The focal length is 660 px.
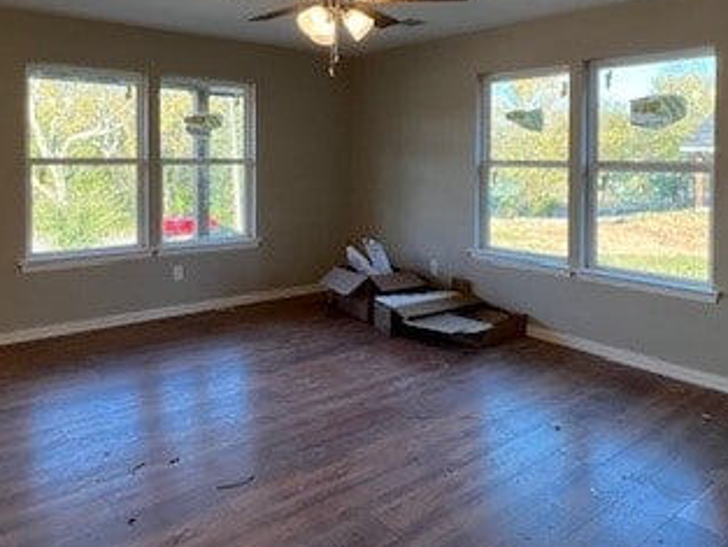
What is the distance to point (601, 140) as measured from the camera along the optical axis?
14.5 ft

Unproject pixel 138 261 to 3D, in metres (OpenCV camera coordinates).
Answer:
(-1.79, -0.13, 5.37)

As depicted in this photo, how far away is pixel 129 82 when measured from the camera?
5.13 meters

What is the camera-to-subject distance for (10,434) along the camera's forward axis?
3393 mm

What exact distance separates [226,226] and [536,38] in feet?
10.2

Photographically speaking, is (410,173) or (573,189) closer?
(573,189)

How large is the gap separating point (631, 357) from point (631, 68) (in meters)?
1.89

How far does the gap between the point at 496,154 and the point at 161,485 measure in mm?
3441

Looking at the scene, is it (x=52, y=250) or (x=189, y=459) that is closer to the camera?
(x=189, y=459)

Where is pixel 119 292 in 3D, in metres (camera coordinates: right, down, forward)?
(-1.90, 0.10, 5.33)

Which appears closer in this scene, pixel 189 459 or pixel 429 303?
pixel 189 459

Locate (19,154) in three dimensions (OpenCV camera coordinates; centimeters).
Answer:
(-245, -88, 471)

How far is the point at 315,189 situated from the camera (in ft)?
20.8

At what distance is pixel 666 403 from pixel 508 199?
6.49 ft

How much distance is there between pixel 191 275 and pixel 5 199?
1549 mm

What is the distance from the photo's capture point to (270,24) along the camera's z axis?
192 inches

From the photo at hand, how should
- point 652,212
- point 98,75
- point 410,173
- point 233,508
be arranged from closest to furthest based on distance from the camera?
1. point 233,508
2. point 652,212
3. point 98,75
4. point 410,173

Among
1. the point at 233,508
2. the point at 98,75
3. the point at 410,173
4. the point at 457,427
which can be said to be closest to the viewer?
the point at 233,508

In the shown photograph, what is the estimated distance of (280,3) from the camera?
166 inches

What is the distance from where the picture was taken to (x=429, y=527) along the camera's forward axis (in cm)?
260

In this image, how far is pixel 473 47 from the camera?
505 cm

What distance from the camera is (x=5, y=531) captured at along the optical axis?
8.49 feet

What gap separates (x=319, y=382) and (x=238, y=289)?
2161 mm
